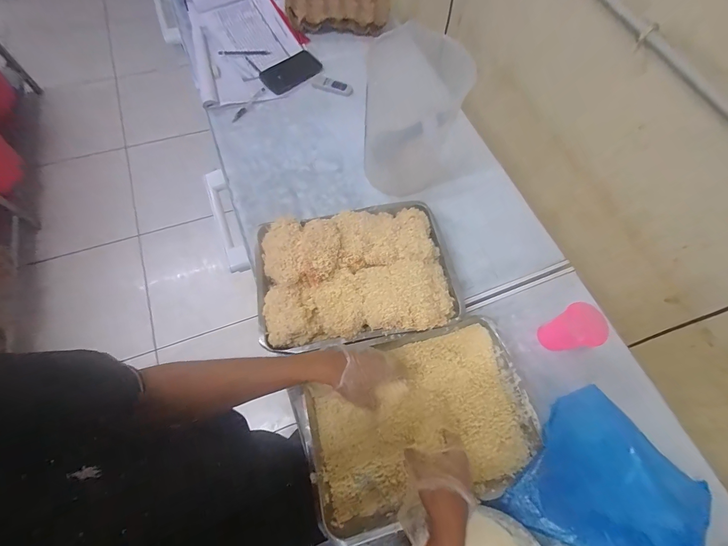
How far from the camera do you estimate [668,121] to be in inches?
26.97

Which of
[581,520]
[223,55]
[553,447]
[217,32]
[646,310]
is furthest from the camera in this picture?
[217,32]

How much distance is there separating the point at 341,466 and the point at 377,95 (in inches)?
28.63

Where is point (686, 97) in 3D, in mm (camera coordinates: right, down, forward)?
(644, -350, 648)

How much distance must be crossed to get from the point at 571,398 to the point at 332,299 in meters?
0.46

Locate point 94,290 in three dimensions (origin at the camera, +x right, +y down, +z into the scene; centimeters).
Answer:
(-142.7, 9.2, 171.6)

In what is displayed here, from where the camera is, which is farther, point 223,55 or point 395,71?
point 223,55

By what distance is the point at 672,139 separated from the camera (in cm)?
68.9

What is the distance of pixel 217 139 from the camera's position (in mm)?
818

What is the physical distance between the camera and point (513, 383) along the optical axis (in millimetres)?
578

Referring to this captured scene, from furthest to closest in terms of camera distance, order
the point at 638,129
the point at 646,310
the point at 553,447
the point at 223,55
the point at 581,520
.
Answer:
1. the point at 223,55
2. the point at 646,310
3. the point at 638,129
4. the point at 553,447
5. the point at 581,520

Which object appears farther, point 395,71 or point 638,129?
point 638,129

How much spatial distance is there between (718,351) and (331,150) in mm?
974

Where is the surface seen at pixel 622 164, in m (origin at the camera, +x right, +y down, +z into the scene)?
(0.627, -0.263, 0.785)

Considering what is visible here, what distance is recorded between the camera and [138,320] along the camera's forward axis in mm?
1826

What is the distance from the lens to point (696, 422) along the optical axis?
777mm

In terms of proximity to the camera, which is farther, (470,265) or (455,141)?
(455,141)

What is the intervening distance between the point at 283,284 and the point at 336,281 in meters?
0.10

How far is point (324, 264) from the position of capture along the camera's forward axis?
604mm

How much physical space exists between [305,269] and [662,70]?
81.9cm

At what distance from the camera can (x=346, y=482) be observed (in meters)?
0.53

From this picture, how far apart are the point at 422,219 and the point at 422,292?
17.8 centimetres

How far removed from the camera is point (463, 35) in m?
1.15
